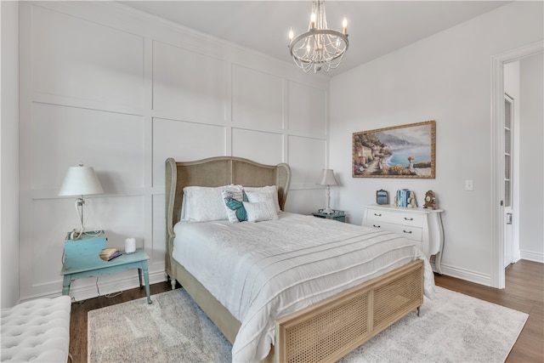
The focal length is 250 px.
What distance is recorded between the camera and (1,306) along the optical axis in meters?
1.87

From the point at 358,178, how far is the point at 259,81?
2271 mm

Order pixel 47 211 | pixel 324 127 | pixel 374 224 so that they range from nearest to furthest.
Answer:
pixel 47 211, pixel 374 224, pixel 324 127

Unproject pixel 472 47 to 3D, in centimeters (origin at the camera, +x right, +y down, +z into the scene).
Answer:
(239, -160, 300)

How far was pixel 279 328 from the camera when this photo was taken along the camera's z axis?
1.29m

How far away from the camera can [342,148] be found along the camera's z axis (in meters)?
4.55

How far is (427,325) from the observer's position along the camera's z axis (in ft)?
6.74

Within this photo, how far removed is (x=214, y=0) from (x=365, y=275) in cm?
301

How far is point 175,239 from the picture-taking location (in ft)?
8.90

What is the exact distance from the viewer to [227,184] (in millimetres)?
3430

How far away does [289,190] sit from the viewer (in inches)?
167

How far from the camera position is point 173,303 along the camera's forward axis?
246 cm

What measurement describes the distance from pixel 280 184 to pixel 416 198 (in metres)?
1.93

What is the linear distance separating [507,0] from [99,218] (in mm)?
4877

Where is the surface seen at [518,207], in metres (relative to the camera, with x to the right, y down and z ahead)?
(3.78, 0.39, 3.84)

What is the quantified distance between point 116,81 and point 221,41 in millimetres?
1468

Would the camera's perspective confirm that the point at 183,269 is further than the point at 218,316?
Yes

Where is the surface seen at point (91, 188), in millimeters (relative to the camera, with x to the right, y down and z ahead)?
(-1611, 61, 2238)

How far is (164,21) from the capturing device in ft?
9.82

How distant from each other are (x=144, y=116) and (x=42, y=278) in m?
1.89

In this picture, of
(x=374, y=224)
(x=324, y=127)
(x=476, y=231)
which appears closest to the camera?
(x=476, y=231)

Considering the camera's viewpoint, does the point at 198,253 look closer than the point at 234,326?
No

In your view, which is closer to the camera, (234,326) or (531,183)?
(234,326)
